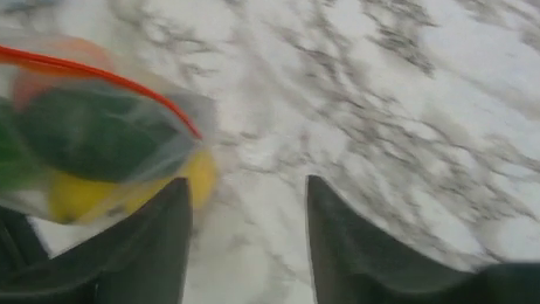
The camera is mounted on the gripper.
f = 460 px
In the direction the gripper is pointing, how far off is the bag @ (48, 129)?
7.1 cm.
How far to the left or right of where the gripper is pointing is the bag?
10.6 cm to the left.
